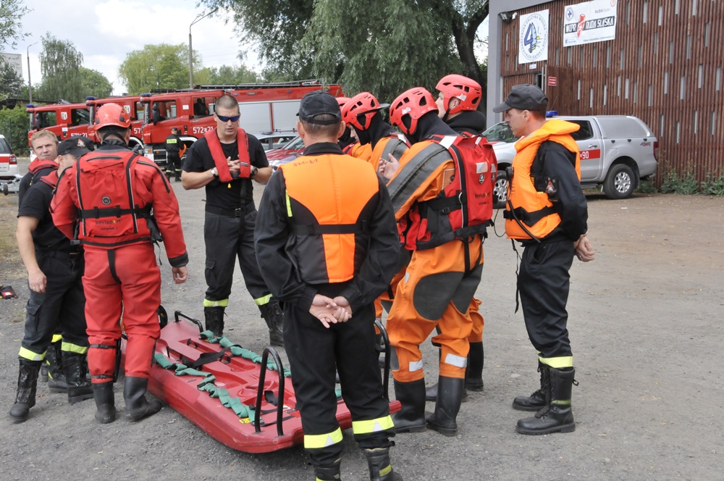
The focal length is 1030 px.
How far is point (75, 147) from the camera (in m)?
5.833
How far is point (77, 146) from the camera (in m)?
5.833
